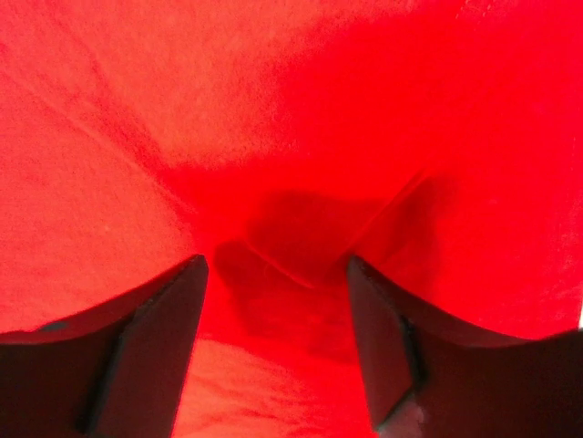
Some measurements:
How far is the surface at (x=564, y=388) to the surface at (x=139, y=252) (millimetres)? 165
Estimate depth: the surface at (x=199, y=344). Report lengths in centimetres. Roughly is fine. 18
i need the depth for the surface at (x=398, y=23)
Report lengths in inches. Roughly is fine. 4
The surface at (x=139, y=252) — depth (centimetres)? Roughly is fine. 17
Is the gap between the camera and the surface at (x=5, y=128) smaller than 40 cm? Yep.
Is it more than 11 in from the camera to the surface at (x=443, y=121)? Nope.
